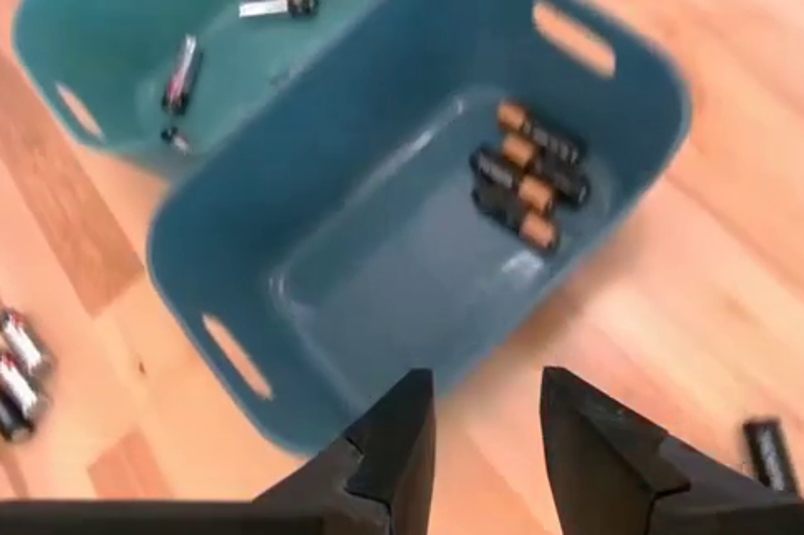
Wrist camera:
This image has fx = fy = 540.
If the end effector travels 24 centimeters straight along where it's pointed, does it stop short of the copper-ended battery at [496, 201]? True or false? False.
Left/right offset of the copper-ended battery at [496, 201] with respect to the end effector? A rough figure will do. It comes to 2 centimeters to the right.
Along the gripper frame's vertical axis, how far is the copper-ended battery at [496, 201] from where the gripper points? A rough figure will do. Nudge it 1 centimeter up.
